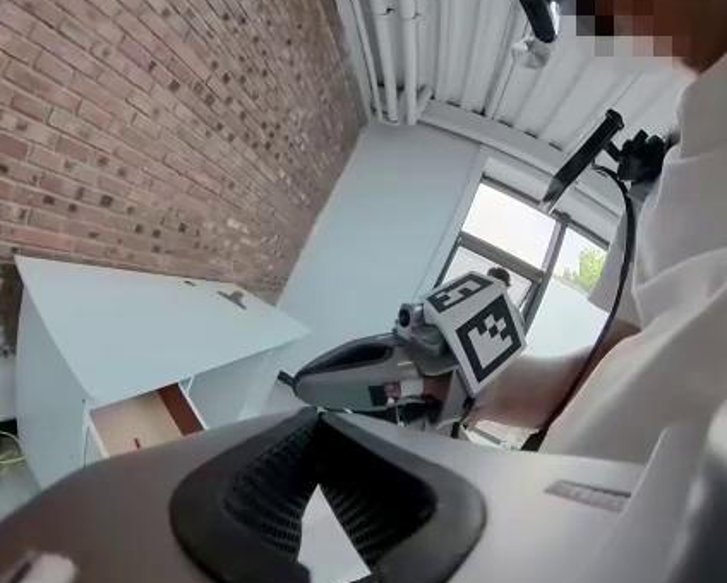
Please report the distance between the lens and pixel [348, 261]. Give it in feet. Tell me briefly. Answer: About 7.4 feet.
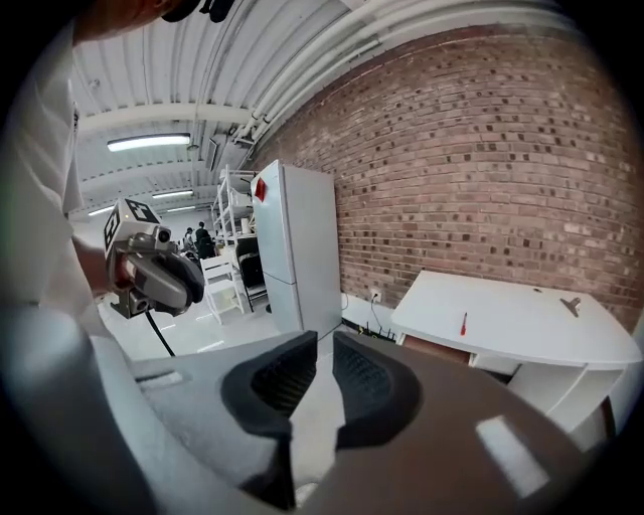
Please report the distance between the lens and pixel [191, 208]. Give it in feet. Tell me briefly. Answer: About 14.4 feet.
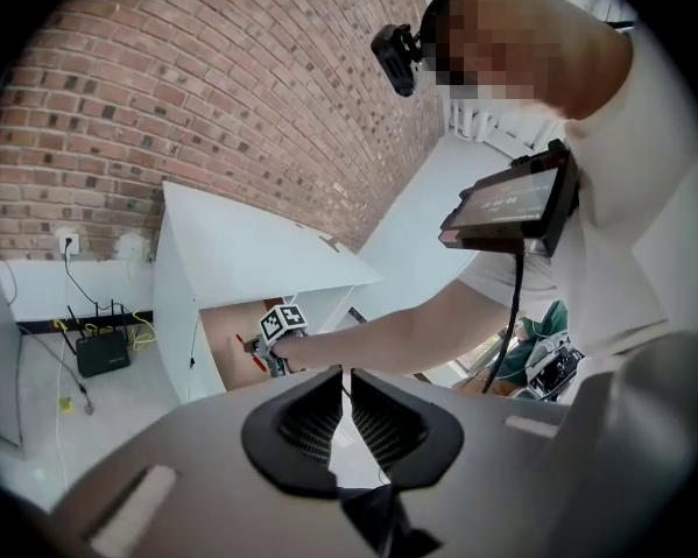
Please report the distance between the lens and pixel [380, 325]. Give it in feet. Tell me briefly. Answer: About 0.9 feet.
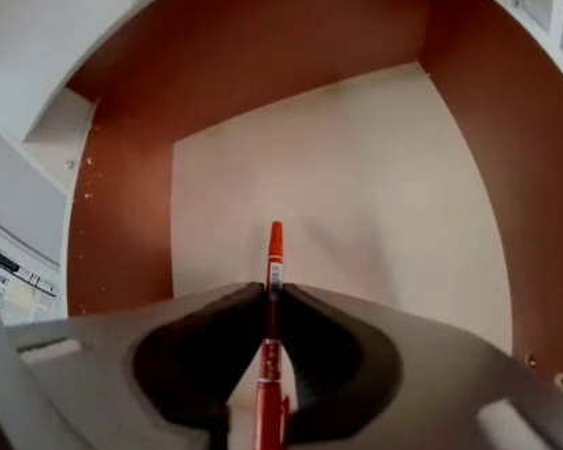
Please report the distance between the lens and pixel [164, 113]. Give it in feet. Tell me briefly. Answer: About 0.5 feet.
